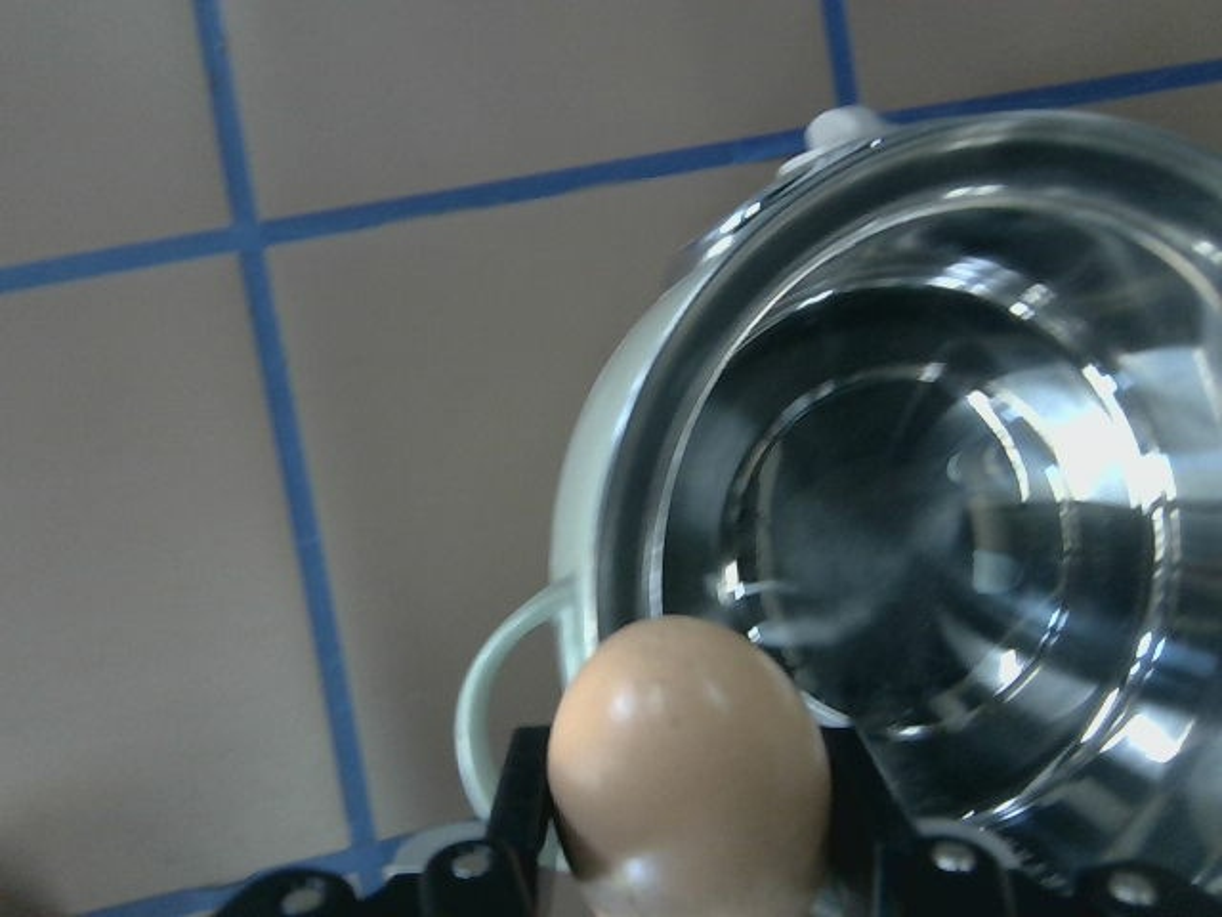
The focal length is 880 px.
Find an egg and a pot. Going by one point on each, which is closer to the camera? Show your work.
Egg: pixel (690, 774), depth: about 13.1 cm
Pot: pixel (902, 440), depth: about 32.1 cm
Compare the depths: 13.1 < 32.1
Answer: egg
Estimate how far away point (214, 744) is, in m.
0.34
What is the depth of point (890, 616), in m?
0.32
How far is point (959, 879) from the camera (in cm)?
10.6
